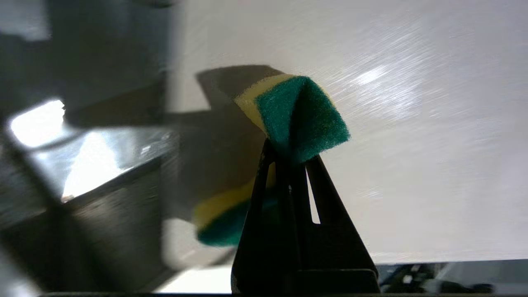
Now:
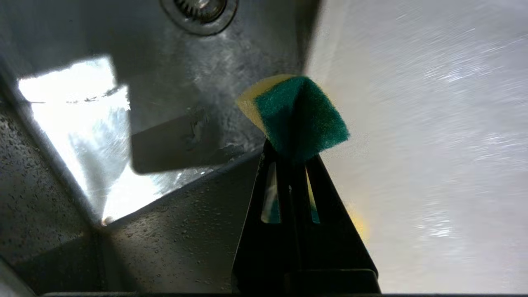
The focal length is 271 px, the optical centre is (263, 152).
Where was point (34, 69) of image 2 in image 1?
out of view
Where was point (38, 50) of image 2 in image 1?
out of view
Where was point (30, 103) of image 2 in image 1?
out of view
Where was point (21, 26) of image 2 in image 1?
out of view
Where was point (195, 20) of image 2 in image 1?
out of view
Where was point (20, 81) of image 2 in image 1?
out of view
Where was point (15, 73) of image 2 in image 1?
out of view
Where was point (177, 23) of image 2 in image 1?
out of view
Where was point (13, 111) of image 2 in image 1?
out of view
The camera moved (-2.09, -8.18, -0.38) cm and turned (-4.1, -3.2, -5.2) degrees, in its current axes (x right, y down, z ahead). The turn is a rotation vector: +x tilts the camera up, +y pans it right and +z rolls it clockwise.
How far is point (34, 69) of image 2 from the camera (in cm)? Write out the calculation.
Match in image 1: out of view, so can't triangulate
Depth by eye: about 27.4 cm
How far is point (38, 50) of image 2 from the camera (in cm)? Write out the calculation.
Match in image 1: out of view, so can't triangulate
Depth by eye: about 27.2 cm
